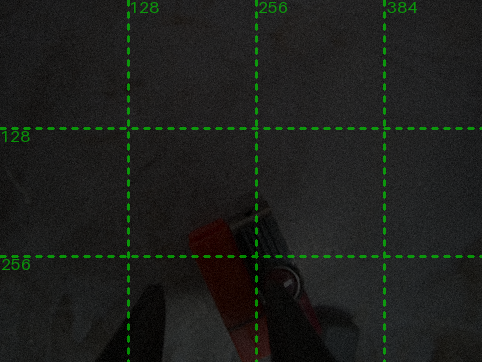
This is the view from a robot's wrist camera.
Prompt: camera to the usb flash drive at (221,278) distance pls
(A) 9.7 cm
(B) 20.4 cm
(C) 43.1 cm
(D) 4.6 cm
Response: A

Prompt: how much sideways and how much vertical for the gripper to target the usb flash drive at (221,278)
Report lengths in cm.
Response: Right: 0.1 cm / up: 0.4 cm

